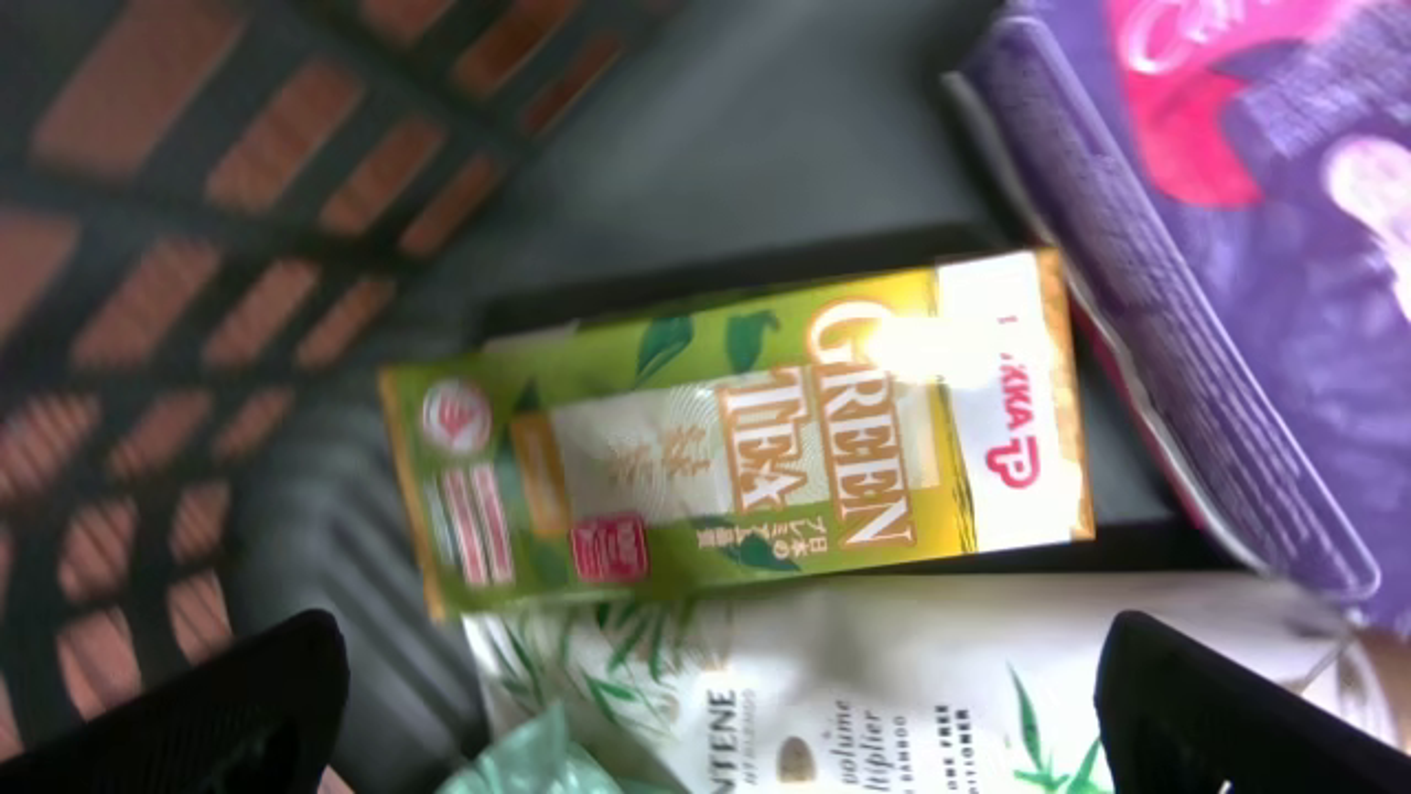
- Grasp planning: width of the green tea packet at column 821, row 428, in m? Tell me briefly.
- Close to 0.053 m.
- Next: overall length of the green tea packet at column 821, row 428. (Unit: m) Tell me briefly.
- Roughly 0.129 m.
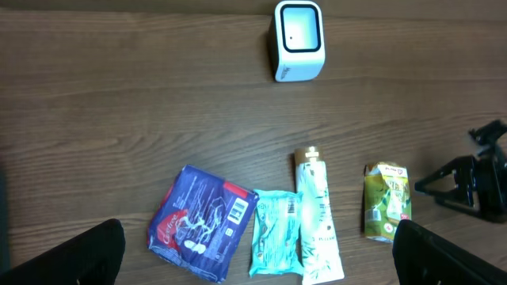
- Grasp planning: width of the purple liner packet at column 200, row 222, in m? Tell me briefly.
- Close to 0.118 m.
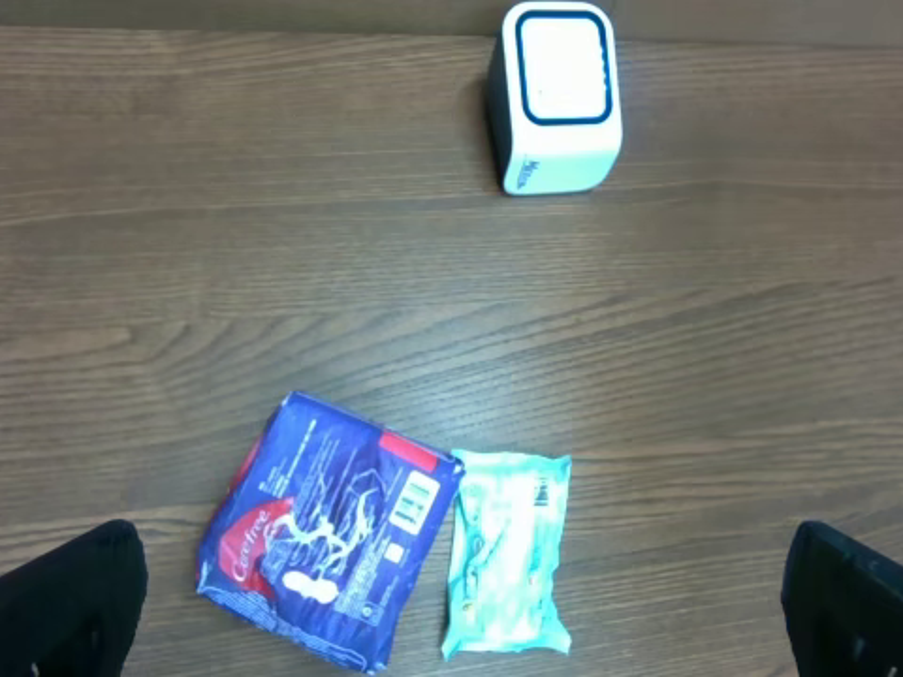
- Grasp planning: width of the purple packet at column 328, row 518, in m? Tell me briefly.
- Close to 0.117 m.
